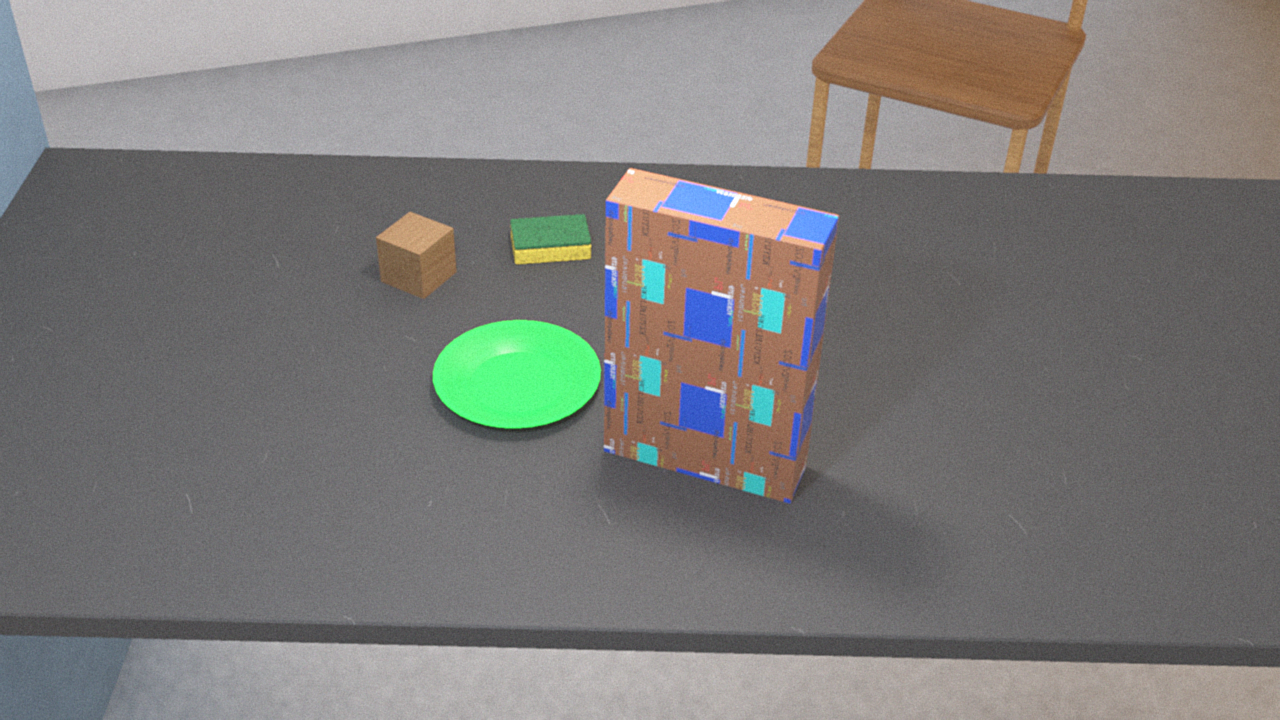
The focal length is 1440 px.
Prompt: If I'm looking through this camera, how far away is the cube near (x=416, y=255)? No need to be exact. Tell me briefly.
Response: Roughly 5 ft from the viewpoint.

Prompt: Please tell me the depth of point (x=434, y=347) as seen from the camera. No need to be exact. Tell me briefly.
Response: I'd say 5 ft.

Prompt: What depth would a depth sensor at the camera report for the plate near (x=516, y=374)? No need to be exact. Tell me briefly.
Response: Estimated at 5 ft.

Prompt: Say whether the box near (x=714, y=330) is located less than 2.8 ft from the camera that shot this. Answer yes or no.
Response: no

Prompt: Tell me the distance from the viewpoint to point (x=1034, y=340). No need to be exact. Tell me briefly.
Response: 5 ft from the camera.

